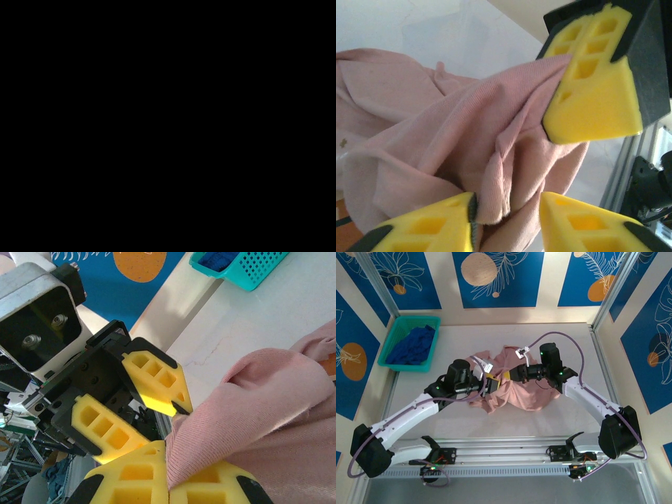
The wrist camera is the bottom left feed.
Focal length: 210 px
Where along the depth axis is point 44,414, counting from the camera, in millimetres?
149
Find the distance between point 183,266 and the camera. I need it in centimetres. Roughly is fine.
63
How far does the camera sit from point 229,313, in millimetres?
525
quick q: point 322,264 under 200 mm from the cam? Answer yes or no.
No
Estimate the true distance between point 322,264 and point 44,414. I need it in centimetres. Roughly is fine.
49
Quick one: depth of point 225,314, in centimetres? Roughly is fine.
54
